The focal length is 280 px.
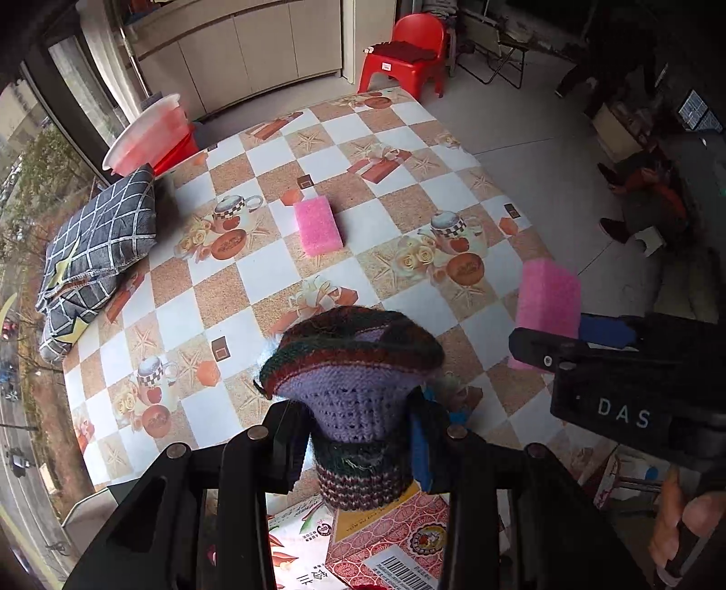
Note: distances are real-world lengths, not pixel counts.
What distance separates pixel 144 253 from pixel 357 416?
1.229 ft

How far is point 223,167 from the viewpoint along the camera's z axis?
36.2cm

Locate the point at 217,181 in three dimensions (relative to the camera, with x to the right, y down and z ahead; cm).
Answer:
(-21.3, -19.7, 35.8)

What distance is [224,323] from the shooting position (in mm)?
296

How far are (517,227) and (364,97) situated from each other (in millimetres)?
355

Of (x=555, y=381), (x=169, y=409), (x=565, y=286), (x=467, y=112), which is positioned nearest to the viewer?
(x=555, y=381)

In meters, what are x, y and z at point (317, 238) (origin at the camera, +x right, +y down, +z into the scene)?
(-0.043, -0.080, 0.304)

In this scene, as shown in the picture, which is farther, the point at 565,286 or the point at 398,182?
the point at 398,182

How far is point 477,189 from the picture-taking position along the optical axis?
35.3cm

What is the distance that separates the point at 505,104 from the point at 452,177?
69.01 inches

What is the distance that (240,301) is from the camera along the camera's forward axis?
0.997 ft

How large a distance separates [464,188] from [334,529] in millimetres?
419

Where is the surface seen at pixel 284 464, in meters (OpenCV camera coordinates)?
(-0.020, 0.043, 0.068)

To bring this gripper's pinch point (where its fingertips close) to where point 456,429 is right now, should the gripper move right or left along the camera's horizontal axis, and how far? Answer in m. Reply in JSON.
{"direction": "right", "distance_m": 0.032}

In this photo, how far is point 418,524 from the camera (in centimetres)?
11.0

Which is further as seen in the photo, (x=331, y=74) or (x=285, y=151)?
(x=331, y=74)

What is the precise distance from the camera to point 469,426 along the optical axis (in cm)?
26.3

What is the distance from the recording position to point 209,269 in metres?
0.316

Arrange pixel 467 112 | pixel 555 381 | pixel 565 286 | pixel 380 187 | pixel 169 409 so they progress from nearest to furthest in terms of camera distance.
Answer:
pixel 555 381
pixel 565 286
pixel 169 409
pixel 380 187
pixel 467 112

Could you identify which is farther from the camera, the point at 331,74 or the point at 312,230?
the point at 331,74

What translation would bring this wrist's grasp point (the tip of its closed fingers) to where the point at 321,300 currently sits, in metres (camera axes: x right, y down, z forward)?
(-0.038, -0.045, 0.174)

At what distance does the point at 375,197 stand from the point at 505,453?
33.7 centimetres

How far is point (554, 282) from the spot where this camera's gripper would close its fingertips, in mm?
133

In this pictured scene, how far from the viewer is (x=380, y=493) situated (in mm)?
81

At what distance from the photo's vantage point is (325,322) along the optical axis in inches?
4.10

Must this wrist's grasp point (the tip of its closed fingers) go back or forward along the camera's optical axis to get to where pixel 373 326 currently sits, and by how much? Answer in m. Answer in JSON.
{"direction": "back", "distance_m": 0.030}
